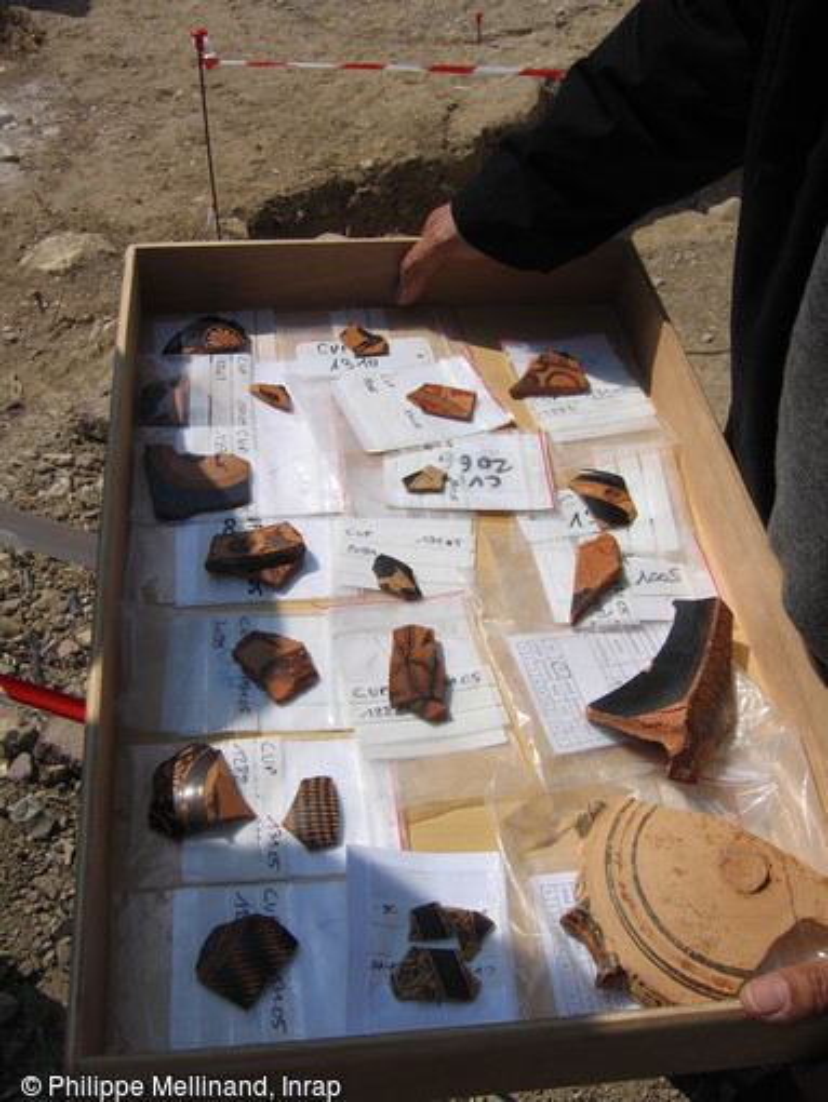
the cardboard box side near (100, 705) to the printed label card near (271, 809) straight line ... 12.3 centimetres
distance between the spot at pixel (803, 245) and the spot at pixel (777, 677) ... 28.4 centimetres
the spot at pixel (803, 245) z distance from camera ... 94.0 centimetres
